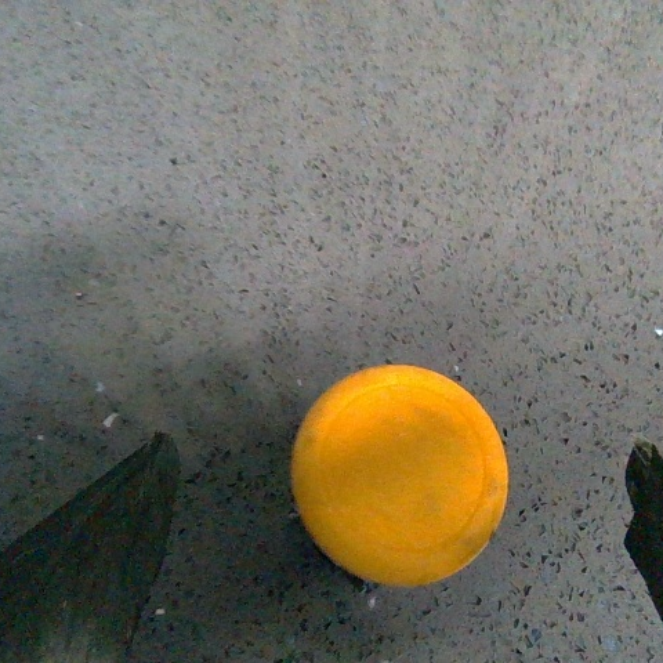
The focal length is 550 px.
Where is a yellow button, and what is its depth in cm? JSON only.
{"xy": [399, 474], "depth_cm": 9.0}
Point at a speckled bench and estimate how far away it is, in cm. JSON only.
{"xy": [321, 166], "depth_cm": 21.1}
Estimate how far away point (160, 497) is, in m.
0.093
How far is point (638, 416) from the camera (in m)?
0.176
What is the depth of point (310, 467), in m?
0.090
